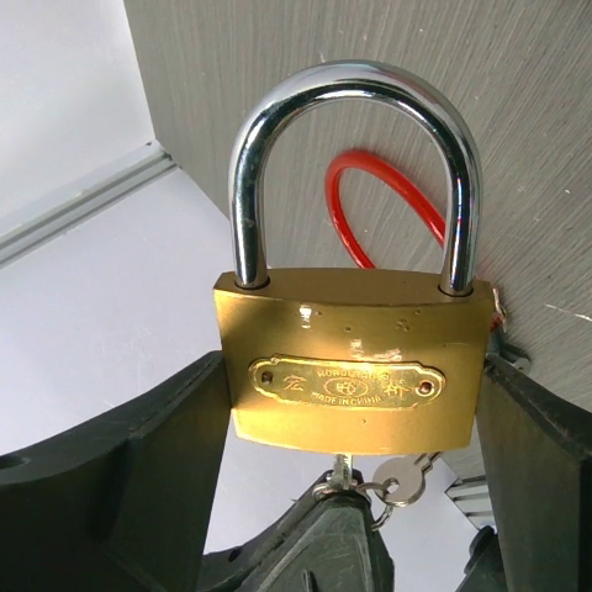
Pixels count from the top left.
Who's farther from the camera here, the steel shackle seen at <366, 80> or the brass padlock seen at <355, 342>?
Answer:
I'd go with the brass padlock.
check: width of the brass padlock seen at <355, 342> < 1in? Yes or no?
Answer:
no
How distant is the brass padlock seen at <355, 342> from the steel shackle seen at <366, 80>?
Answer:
Approximately 5.7cm.
